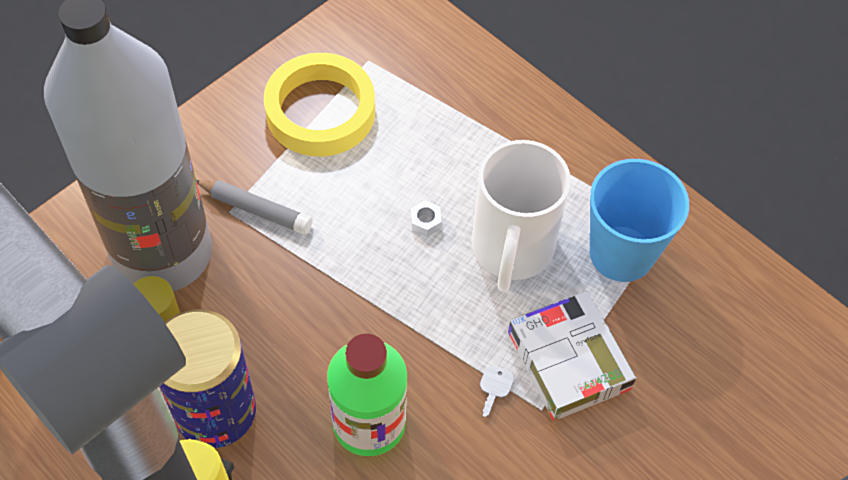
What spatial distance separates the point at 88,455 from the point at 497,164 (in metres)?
0.52

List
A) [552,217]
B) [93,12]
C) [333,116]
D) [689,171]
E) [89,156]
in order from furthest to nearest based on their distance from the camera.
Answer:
[689,171]
[333,116]
[552,217]
[89,156]
[93,12]

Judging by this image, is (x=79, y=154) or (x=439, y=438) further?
(x=439, y=438)

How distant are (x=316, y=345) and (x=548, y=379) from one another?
197 millimetres

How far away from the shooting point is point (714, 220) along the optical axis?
1073 mm

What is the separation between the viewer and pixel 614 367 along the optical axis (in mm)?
967

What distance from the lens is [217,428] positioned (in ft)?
3.00

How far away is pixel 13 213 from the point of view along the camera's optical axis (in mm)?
530

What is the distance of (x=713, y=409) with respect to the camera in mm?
980

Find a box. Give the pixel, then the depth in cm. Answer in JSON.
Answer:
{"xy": [571, 355], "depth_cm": 97.1}

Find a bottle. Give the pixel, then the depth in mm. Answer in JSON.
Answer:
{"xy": [127, 148], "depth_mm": 840}

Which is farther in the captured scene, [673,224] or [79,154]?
[673,224]

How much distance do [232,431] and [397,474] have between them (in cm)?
13.5

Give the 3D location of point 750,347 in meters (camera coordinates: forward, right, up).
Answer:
(1.009, 0.277, -0.091)

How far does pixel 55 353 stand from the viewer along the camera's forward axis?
19.86 inches

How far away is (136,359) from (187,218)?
45.1 centimetres

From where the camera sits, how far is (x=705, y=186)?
197.6 centimetres

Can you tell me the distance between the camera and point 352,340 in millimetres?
859

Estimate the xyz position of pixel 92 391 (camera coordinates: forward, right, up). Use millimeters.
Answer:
(508, -141, -65)
